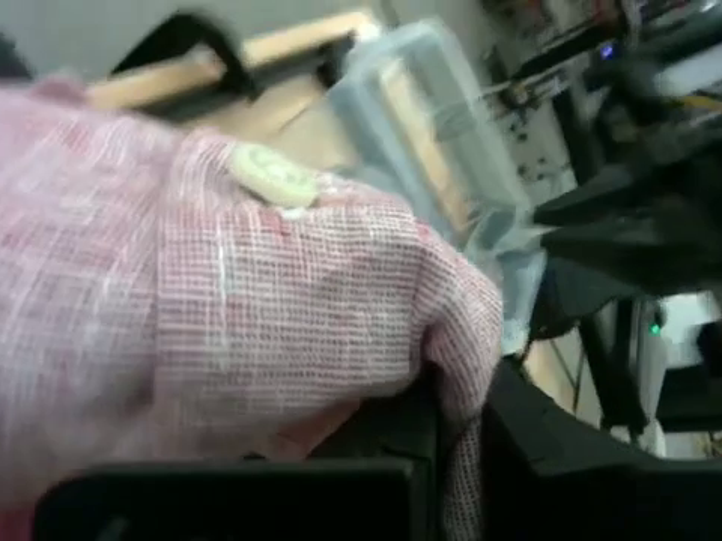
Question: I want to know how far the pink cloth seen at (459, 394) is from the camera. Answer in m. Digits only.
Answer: 0.075

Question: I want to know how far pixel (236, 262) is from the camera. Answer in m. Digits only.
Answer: 0.079

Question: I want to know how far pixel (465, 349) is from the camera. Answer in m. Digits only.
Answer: 0.076

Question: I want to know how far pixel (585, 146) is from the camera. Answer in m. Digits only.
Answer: 0.862

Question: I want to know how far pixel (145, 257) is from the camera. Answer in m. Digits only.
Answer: 0.083

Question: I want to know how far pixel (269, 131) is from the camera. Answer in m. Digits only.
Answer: 0.433

